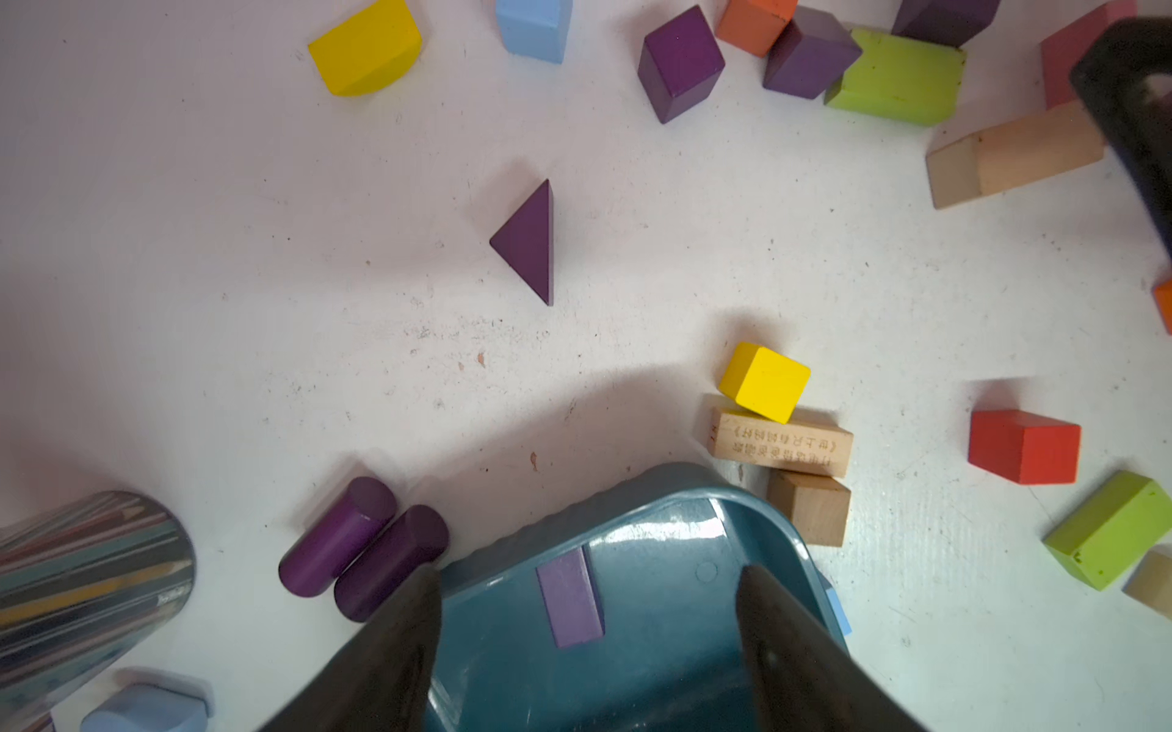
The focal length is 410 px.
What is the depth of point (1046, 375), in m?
0.235
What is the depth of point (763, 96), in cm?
22.0
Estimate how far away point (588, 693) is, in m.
0.257
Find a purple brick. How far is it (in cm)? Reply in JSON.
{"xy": [815, 49], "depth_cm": 18.6}
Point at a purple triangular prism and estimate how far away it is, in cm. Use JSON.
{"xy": [522, 242], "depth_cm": 20.0}
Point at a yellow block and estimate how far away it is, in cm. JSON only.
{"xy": [763, 382], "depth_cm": 20.5}
